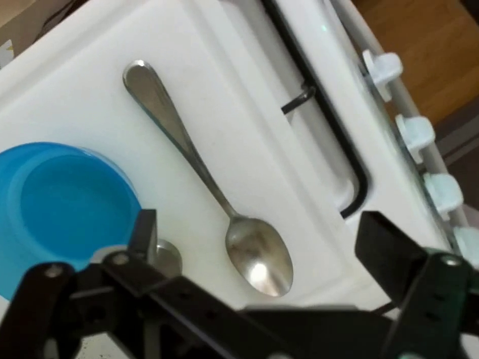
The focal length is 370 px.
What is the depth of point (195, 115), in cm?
25.9
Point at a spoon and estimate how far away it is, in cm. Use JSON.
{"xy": [258, 253], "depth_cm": 26.5}
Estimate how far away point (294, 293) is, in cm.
30.0
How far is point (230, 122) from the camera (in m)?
0.260
